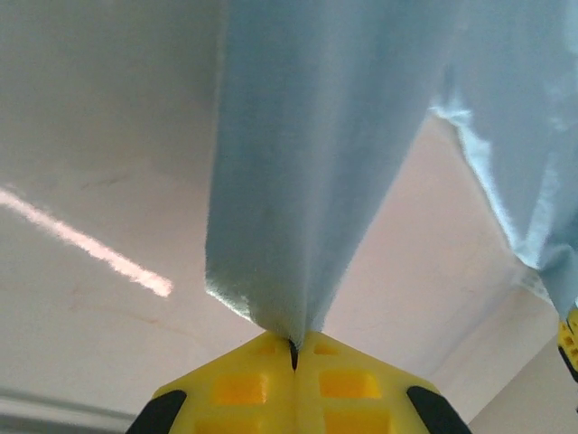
Which one is deeper in the image, the spot at (0, 326) or the spot at (517, 190)? Reply in plain English.
Farther: the spot at (517, 190)
Compute the depth of the spot at (276, 340) in camera coordinates. Reply in plain English.
It's 3 inches away.
closer to camera: the spot at (46, 57) or the spot at (522, 93)? Reply in plain English.
I'd say the spot at (46, 57).
Which is nearest the camera out of the spot at (247, 15) and the spot at (283, 137)? Reply in plain English.
That's the spot at (247, 15).
So how far is the spot at (276, 340) from the spot at (247, 15)? Reply in plain English.
Somewhere around 4 inches.
